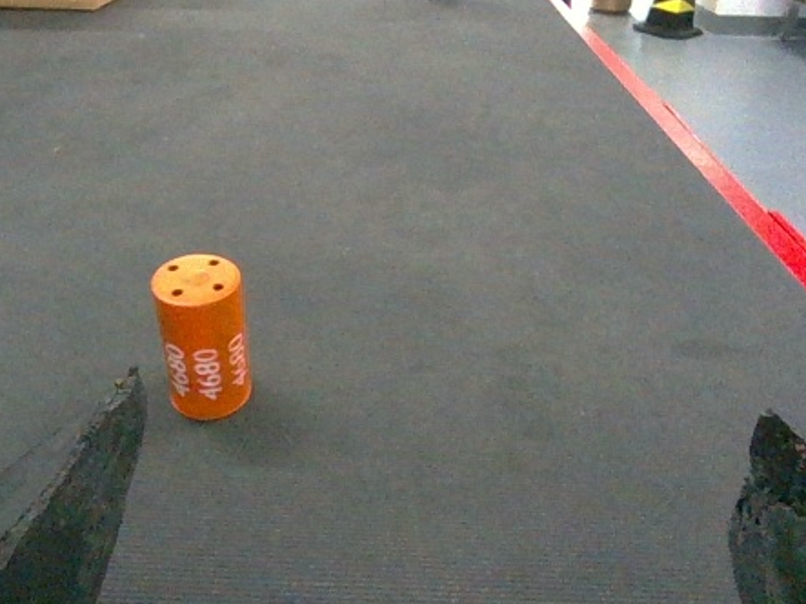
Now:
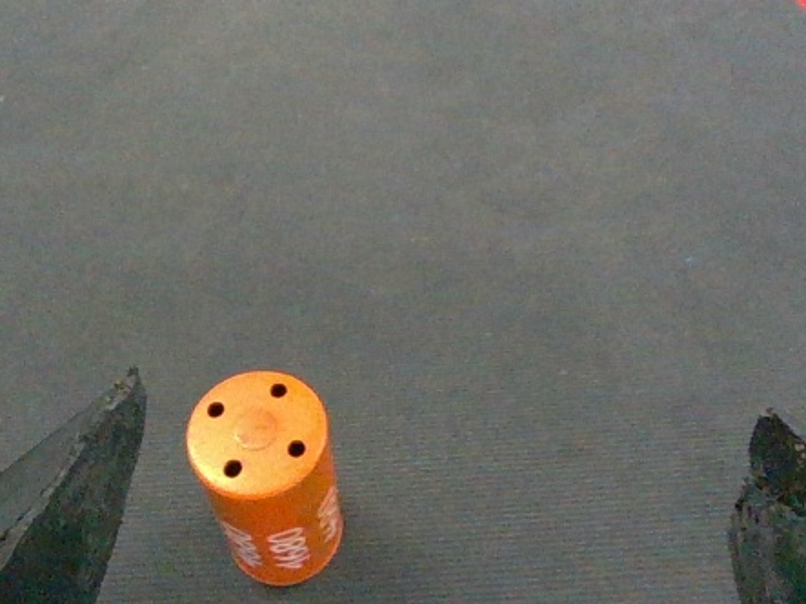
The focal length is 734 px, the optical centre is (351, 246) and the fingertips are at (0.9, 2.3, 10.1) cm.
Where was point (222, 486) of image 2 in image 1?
[169, 302]
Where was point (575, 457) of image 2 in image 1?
[422, 370]
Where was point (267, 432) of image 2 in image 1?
[202, 279]
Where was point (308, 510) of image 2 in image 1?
[222, 336]
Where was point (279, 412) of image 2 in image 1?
[211, 272]
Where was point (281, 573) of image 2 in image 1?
[201, 405]
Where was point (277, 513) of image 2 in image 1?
[201, 329]
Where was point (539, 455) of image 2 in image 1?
[397, 368]
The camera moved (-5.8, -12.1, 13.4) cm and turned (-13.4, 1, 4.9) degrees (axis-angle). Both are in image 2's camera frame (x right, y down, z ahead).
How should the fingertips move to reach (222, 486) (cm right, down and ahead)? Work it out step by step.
In image 1: (169, 302)
Lens distortion: small
With the camera's turn undone = (169, 302) rotated by (13.4, -1, -4.9) degrees = (152, 146)
Parallax in y = 146 − 486 = -340 px
Pixels from centre = 146 − 246 = -100 px
Depth = (focal length × move down − pixels from centre × move ahead) / parallax = (734 × (-12.1) − (-100) × 13.4) / (-340) = (-8881.4 − (-1340)) / (-340) = -7541.4 / (-340) = 22.2 cm
Right of the camera = (x − centre x) × depth / focal length = (222 − 351) × 22.2 / 734 = -3.9 cm
Down from the camera = (y − centre y) × depth / focal length = (486 − 246) × 22.2 / 734 = 7.3 cm
From the fingertips = (right, down, depth) − fingertips = (-3.9, 7.3, 22.2) − (0.9, 2.3, 10.1) = (-4.8, 5.0, 12.1) cm
If I closed now, would that point be between the fingertips? no
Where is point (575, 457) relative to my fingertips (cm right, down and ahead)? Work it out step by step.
In image 1: (422, 370)
Lens distortion: small
With the camera's turn undone = (422, 370) rotated by (13.4, -1, -4.9) degrees = (411, 191)
Parallax in y = 191 − 457 = -266 px
Pixels from centre = 191 − 246 = -55 px
Depth = (focal length × move down − pixels from centre × move ahead) / parallax = (734 × (-12.1) − (-55) × 13.4) / (-266) = (-8881.4 − (-737)) / (-266) = -8144.4 / (-266) = 30.6 cm
Right of the camera = (x − centre x) × depth / focal length = (575 − 351) × 30.6 / 734 = 9.3 cm
Down from the camera = (y − centre y) × depth / focal length = (457 − 246) × 30.6 / 734 = 8.8 cm
From the fingertips = (right, down, depth) − fingertips = (9.3, 8.8, 30.6) − (0.9, 2.3, 10.1) = (8.4, 6.5, 20.5) cm
If I closed now, would that point be between the fingertips? no
